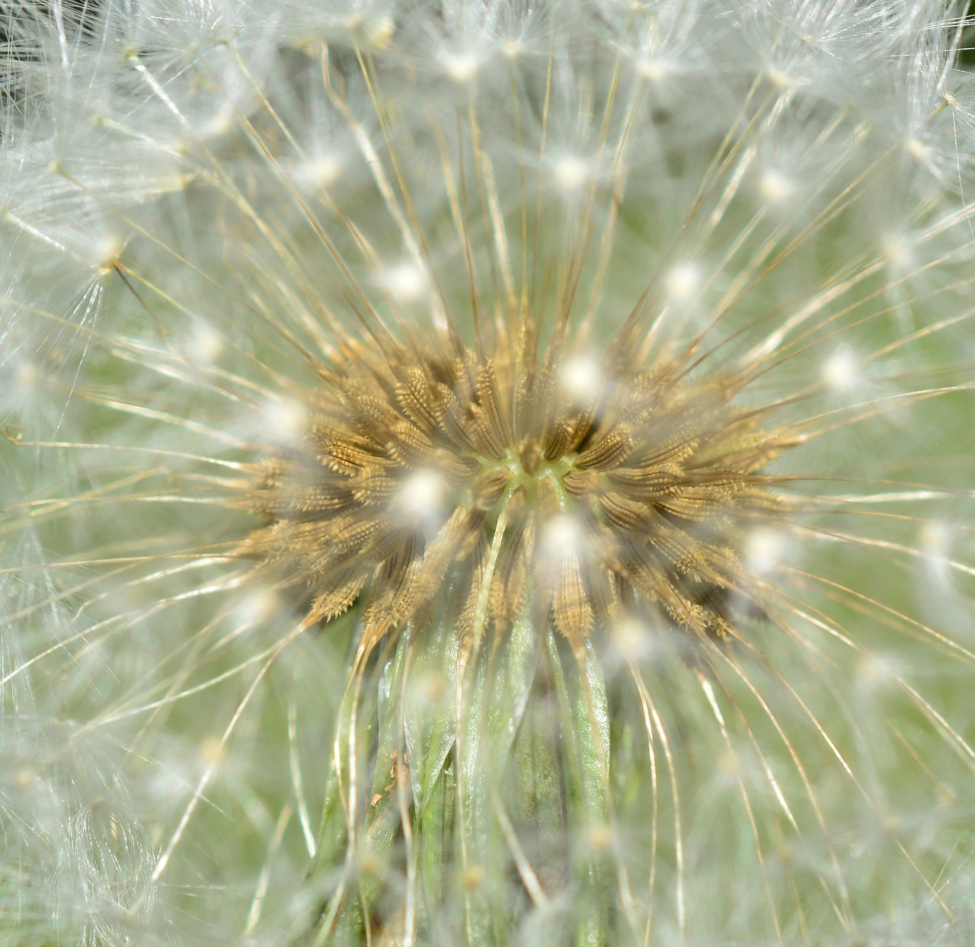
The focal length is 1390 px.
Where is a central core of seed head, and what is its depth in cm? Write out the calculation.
Position in the image: (515, 491)
Endpoints: (250, 491), (772, 495)
Apparent size = sqrt((772 - 250)^2 + (495 - 491)^2) = 522 px
Actual size ≈ 1.5 cm
Distance = focal length * actual size / apparent size = 1390 * 1.5 / 522 = 4.0 cm
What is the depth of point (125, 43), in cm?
4.1
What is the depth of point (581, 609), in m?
0.039
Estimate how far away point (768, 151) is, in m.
0.043
